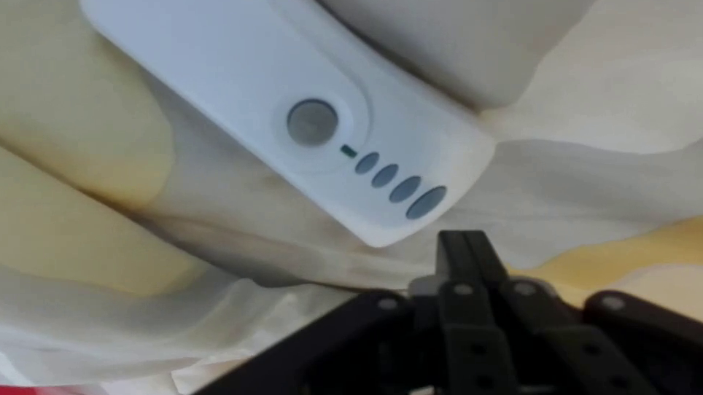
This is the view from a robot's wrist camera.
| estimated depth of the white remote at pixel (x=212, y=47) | 6 in |
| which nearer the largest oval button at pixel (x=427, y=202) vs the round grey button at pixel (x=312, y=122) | The round grey button |
